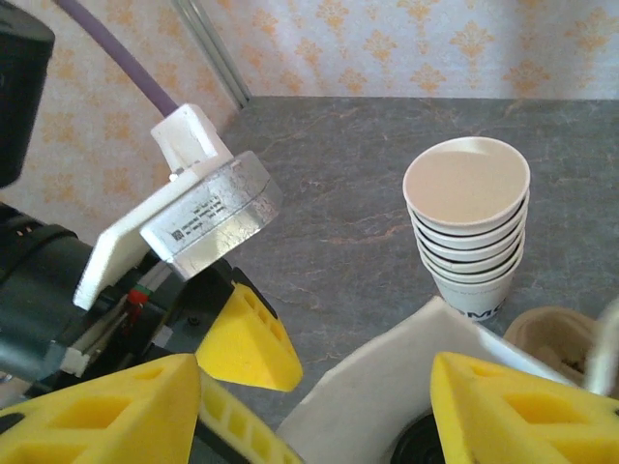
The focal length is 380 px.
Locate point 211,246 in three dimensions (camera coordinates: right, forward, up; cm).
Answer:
(-3.4, 12.7, -0.6)

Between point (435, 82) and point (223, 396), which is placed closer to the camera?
point (223, 396)

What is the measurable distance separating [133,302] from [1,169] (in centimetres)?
6.6

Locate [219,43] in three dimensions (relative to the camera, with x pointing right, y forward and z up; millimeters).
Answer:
(-193, 768, 378)

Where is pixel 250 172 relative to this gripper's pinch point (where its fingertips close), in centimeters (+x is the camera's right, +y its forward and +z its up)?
(-2.2, 3.4, 5.4)

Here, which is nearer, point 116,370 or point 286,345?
point 116,370

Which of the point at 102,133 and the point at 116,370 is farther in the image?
the point at 102,133

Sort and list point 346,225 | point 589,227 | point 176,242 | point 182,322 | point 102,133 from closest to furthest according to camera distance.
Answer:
point 176,242 → point 182,322 → point 589,227 → point 346,225 → point 102,133

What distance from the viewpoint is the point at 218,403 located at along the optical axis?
0.12 m

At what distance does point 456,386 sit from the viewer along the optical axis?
78mm

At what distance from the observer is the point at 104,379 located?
75mm

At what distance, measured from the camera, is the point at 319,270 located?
52.0cm

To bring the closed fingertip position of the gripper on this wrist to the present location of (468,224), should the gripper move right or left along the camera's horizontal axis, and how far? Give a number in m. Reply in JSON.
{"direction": "right", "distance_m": 0.105}

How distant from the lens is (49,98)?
0.57 m

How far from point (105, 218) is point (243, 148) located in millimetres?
286

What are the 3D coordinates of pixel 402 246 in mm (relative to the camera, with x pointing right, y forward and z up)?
(117, 494, -22)

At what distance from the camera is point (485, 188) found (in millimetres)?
271

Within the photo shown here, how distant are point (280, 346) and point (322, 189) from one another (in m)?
0.42

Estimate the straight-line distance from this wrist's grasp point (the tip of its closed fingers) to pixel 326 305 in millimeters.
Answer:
396

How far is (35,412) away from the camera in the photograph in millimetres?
64

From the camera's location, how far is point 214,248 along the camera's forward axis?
0.13 meters

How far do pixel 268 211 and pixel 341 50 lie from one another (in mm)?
612

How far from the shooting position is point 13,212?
0.507ft

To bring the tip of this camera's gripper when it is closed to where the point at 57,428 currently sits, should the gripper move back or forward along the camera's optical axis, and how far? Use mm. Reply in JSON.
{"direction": "back", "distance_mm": 33}

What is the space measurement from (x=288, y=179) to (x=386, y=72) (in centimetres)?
24.9

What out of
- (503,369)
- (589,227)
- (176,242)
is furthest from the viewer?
(589,227)

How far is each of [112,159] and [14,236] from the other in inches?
23.23
